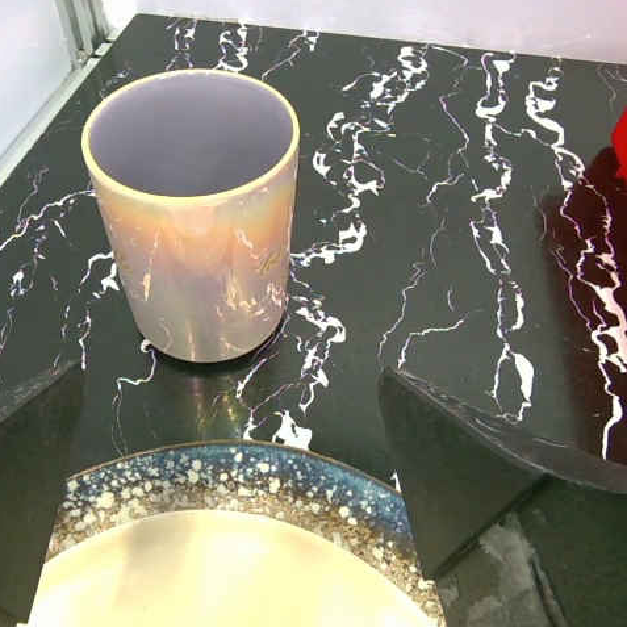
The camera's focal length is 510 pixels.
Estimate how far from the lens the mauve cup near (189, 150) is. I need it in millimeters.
About 246 millimeters
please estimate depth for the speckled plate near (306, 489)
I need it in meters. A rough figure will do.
About 0.22 meters
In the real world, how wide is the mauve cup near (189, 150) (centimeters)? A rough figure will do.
About 8 centimeters
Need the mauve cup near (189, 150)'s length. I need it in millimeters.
About 136 millimeters
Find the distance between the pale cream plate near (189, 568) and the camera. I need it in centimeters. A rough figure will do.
About 21 centimeters
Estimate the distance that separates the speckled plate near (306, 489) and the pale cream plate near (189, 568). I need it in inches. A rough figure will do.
About 2 inches
